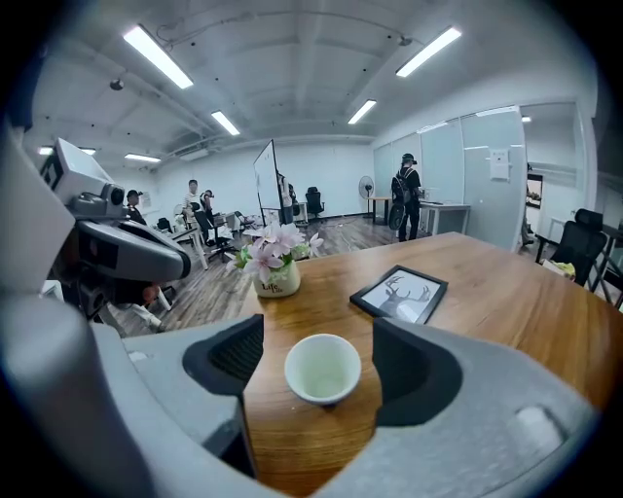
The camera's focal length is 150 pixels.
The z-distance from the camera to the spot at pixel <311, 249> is 0.4 meters.
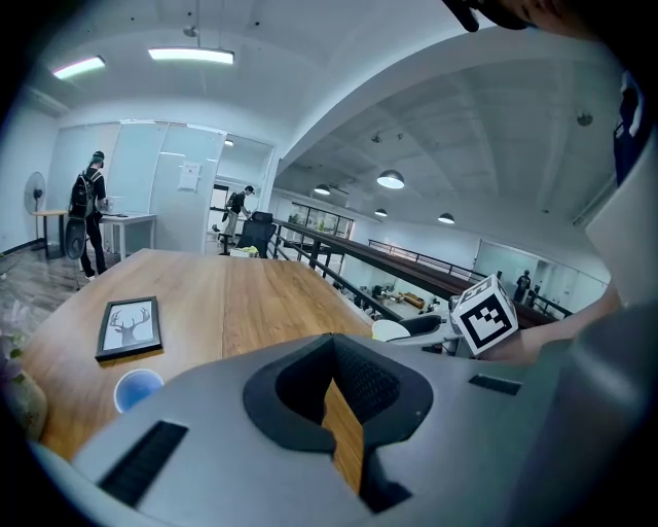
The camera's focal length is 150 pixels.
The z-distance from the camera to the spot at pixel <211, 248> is 3.0 meters.
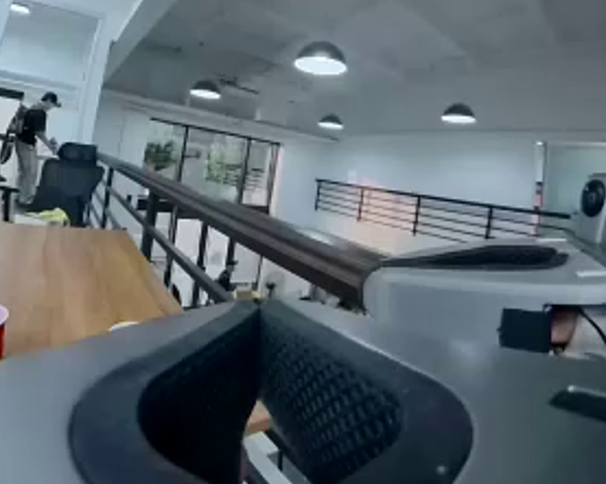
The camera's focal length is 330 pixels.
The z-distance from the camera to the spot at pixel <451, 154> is 5.9 meters.
